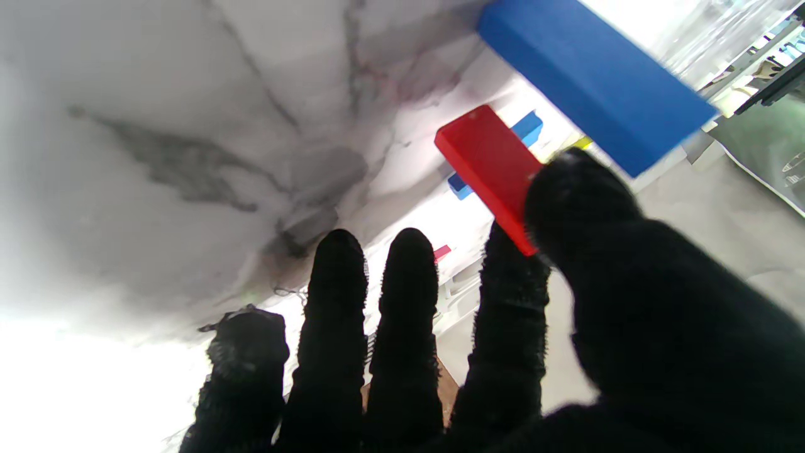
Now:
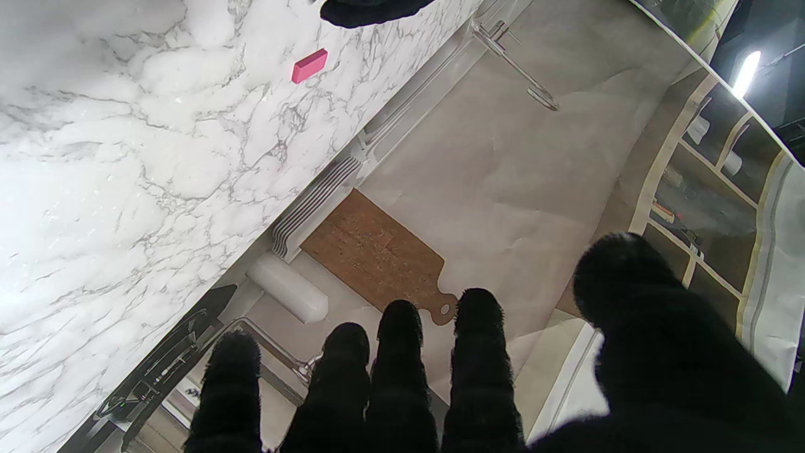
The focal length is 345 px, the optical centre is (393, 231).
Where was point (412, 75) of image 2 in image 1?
hidden
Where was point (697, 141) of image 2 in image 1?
out of view
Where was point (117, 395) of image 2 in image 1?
out of view
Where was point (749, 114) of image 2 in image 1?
out of view
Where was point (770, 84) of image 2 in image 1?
out of view
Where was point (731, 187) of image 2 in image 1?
out of view
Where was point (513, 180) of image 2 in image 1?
hidden
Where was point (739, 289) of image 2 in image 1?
out of view
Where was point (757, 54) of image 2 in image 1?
out of view
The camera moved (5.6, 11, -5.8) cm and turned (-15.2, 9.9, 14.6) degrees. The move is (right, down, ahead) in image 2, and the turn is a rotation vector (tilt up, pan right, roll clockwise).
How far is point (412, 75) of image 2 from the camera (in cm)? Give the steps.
Match in image 1: hidden, so can't triangulate
Depth by eye: about 77.2 cm
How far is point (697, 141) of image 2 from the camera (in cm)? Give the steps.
Match in image 1: out of view, so can't triangulate
Depth by eye: about 93.2 cm
